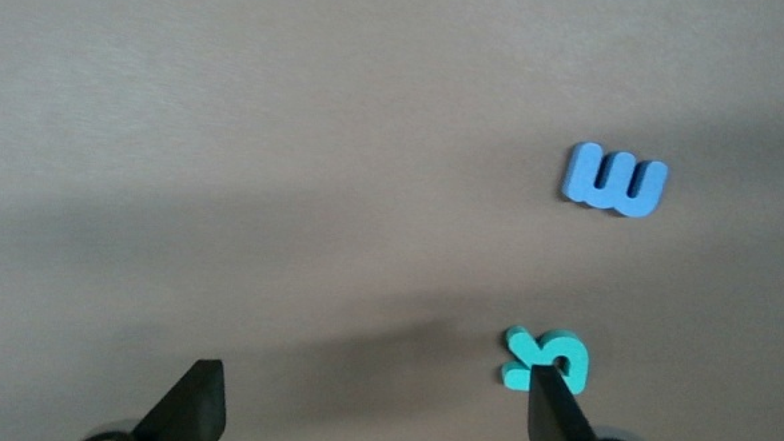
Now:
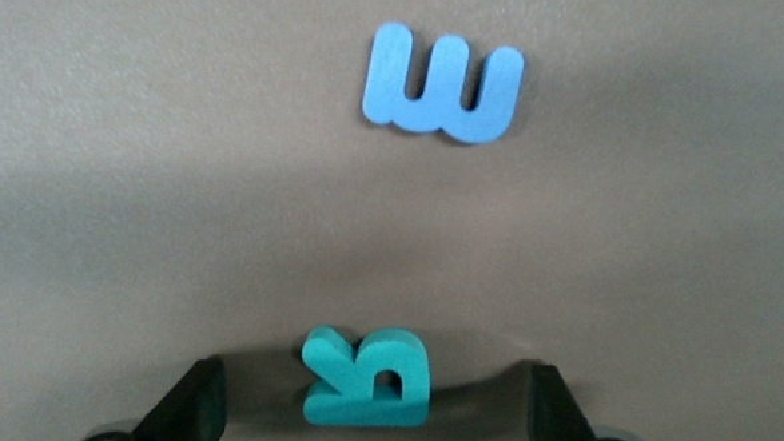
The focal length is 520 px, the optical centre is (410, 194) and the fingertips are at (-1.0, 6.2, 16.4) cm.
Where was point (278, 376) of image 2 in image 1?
[484, 356]
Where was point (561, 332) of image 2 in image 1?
[670, 339]
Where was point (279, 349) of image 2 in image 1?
[487, 338]
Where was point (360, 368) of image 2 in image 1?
[545, 354]
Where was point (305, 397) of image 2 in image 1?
[504, 371]
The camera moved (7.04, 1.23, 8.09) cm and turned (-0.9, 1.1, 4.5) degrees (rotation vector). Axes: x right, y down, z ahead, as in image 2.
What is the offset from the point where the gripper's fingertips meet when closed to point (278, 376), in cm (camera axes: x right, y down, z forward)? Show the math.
Match in image 1: (484, 356)
Lens distortion: small
Without the rotation = (484, 356) rotated by (0.9, -1.1, -4.5) degrees = (486, 341)
Disparity in x = 486 - 278 = 208 px
Pixels from centre = 486 - 410 = 76 px
Depth = (focal length * move right - pixels from centre * move ahead) / disparity = (520 * 7.04 - 76 * 8.09) / 208 = (3660.8 - 614.84) / 208 = 3045.96 / 208 = 14.6 cm
Right of the camera = (x - centre x) * depth / focal length = (278 - 410) * 14.6 / 520 = -3.7 cm
Down from the camera = (y - centre y) * depth / focal length = (376 - 194) * 14.6 / 520 = 5.1 cm
Offset = (right, down, depth) - fingertips = (-3.7, 5.1, 14.6) - (-1.0, 6.2, 16.4) = (-2.7, -1.1, -1.8) cm
Between the fingers? maybe
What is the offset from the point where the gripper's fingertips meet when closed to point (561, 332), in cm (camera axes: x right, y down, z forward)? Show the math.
Match in image 1: (670, 339)
Lens distortion: small
Without the rotation = (670, 339) rotated by (0.9, -1.1, -4.5) degrees = (667, 309)
Disparity in x = 667 - 561 = 106 px
Pixels from centre = 667 - 410 = 257 px
Depth = (focal length * move right - pixels from centre * move ahead) / disparity = (520 * 7.04 - 257 * 8.09) / 106 = (3660.8 - 2079.13) / 106 = 1581.67 / 106 = 14.9 cm
Right of the camera = (x - centre x) * depth / focal length = (561 - 410) * 14.9 / 520 = 4.3 cm
Down from the camera = (y - centre y) * depth / focal length = (332 - 194) * 14.9 / 520 = 4.0 cm
Offset = (right, down, depth) - fingertips = (4.3, 4.0, 14.9) - (-1.0, 6.2, 16.4) = (5.3, -2.2, -1.5) cm
Between the fingers? no
